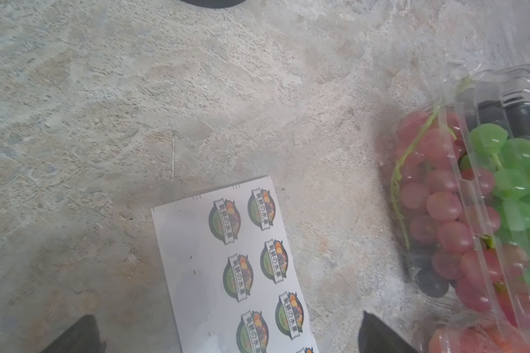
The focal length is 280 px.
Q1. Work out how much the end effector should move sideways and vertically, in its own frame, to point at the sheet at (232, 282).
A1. 0.1 centimetres to the right and 3.0 centimetres down.

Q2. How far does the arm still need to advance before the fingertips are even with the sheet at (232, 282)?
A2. Approx. 4.2 centimetres.

